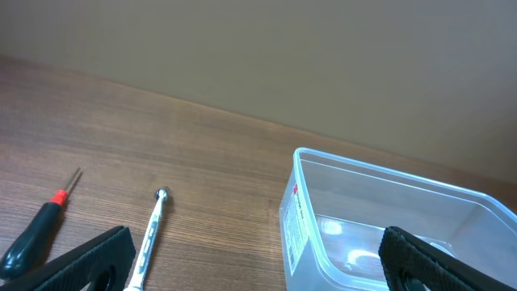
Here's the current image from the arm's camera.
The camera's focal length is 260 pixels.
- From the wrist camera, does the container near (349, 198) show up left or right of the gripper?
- right
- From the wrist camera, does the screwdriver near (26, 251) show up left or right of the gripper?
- left
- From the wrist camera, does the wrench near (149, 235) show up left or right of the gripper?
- left
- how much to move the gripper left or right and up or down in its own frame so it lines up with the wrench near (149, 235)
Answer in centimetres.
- 11.1 cm left; 12.5 cm down
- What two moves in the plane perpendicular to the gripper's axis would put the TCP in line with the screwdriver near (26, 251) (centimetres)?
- 19.5 cm left; 10.3 cm down
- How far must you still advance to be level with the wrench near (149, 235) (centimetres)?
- about 12.6 cm
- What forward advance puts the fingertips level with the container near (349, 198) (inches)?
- about 9.2 in
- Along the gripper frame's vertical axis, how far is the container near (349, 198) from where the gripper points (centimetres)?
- 15.9 cm down
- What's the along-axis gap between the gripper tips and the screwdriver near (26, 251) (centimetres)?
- about 8.5 cm
